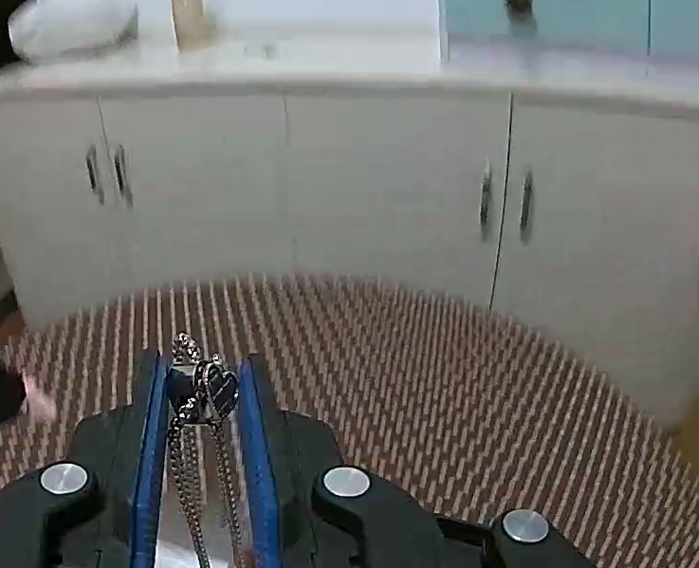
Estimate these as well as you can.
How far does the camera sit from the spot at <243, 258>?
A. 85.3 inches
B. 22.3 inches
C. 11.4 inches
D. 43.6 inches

D

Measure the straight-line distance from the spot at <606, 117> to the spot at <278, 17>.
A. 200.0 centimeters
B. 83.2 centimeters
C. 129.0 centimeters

B

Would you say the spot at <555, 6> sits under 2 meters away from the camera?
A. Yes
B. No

A

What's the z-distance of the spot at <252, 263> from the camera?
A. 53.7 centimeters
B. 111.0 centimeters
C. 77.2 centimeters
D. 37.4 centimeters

B

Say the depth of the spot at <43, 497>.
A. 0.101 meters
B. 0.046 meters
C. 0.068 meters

C

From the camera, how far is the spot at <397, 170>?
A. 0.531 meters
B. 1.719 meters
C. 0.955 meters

C

